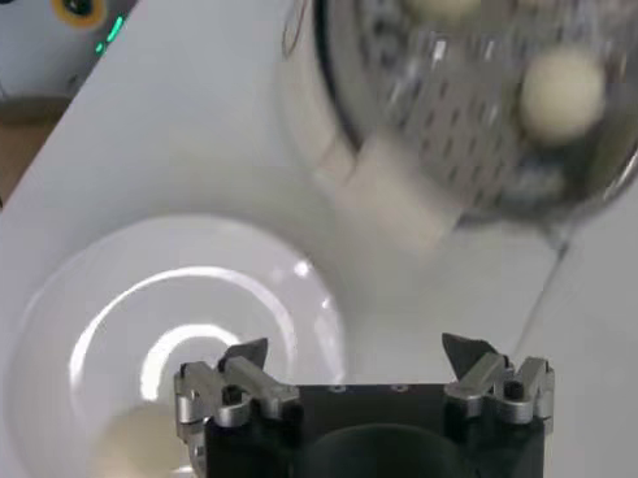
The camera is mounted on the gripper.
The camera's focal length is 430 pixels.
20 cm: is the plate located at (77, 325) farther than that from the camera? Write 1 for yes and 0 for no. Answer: 1
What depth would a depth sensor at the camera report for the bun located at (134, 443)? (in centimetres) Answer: 42.0
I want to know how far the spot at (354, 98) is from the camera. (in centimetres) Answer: 29.6
